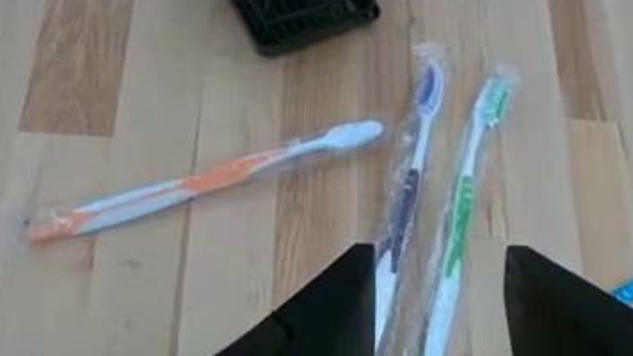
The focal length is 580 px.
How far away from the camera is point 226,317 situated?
0.29 meters

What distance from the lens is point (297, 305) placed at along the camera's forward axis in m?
0.08

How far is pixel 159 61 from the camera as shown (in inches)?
13.20

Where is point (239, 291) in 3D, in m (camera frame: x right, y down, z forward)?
(-0.038, 0.057, 0.298)

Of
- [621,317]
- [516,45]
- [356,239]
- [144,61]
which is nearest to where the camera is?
[621,317]

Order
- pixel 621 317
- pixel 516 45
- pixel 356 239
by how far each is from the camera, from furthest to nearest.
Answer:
1. pixel 516 45
2. pixel 356 239
3. pixel 621 317

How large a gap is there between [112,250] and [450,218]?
0.18 meters

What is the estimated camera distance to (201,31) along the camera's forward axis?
13.52 inches

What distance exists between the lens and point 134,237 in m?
0.30

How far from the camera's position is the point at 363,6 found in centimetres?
34.9

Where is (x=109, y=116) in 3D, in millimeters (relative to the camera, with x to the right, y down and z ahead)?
(-109, -33, 322)

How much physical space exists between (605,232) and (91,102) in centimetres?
30.0

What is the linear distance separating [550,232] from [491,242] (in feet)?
0.12

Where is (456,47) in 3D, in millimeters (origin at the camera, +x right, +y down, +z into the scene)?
(89, -83, 356)

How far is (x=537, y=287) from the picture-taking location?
0.08 m

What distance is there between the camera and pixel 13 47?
33.0 centimetres

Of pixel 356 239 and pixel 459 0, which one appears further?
pixel 459 0

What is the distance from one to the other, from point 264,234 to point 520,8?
0.741 ft

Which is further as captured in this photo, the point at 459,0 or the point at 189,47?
the point at 459,0

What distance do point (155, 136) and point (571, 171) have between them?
242 millimetres

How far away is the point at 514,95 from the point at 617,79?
7.8 centimetres

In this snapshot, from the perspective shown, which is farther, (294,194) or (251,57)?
(251,57)

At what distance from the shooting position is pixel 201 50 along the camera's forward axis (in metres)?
0.34
